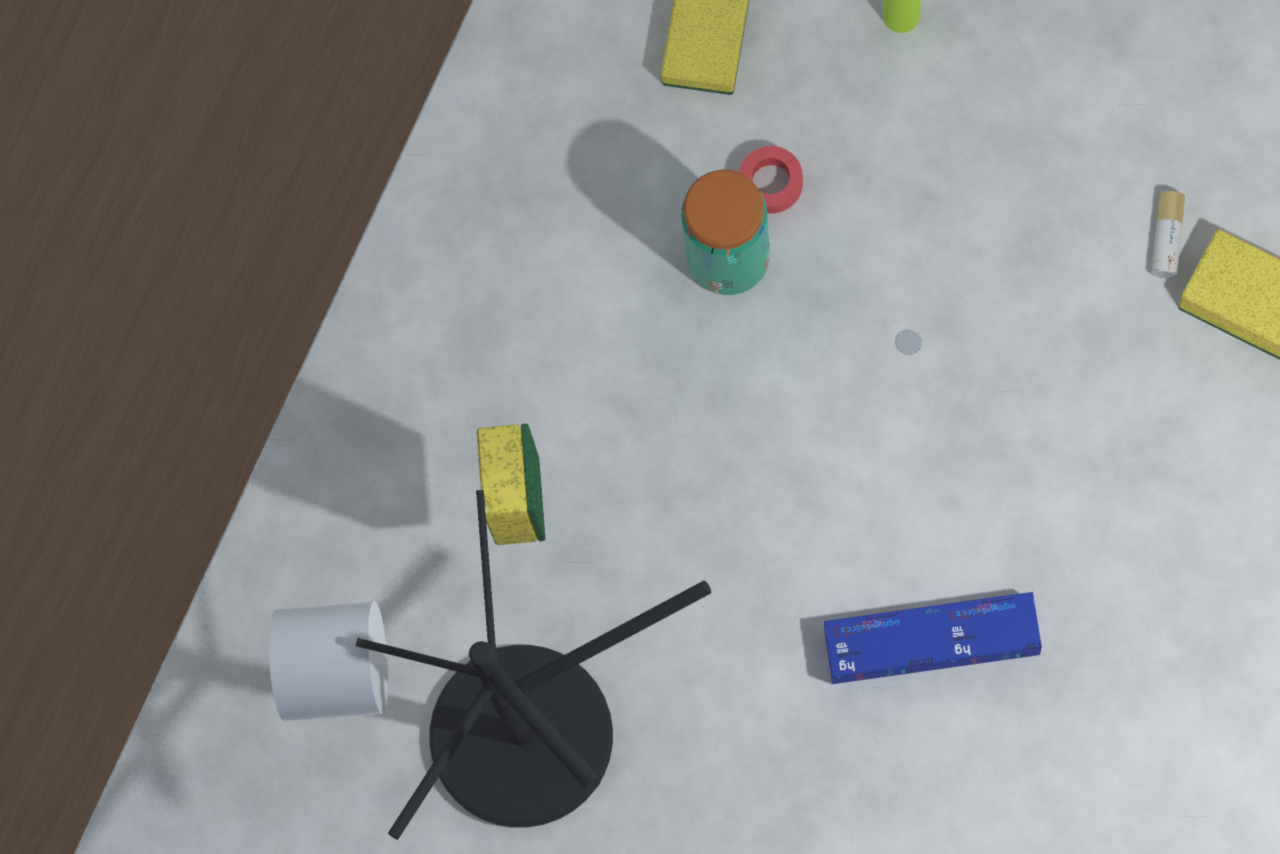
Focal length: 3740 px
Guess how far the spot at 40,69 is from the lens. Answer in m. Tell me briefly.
It's roughly 4.0 metres from the lens.
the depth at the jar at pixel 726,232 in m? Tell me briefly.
It's roughly 3.0 metres from the lens.
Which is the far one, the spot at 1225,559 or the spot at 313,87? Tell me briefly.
Farther: the spot at 313,87
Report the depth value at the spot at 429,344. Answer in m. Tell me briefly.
3.1 metres.
